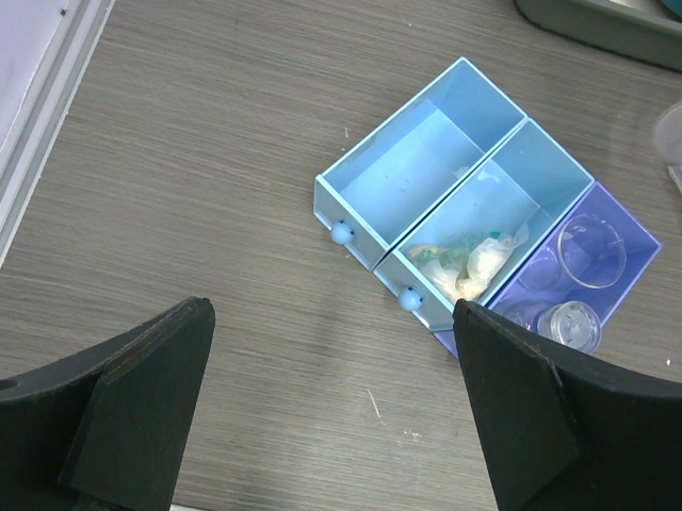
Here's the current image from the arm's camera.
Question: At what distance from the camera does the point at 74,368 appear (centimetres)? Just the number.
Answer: 8.2

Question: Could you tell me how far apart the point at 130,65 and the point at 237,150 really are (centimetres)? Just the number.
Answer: 12.8

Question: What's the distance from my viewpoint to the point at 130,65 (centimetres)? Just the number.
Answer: 37.9

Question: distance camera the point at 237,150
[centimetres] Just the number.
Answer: 37.4

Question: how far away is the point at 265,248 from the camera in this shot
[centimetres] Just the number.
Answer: 35.8

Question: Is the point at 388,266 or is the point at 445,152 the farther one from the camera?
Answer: point at 445,152

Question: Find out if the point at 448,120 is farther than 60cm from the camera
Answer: No

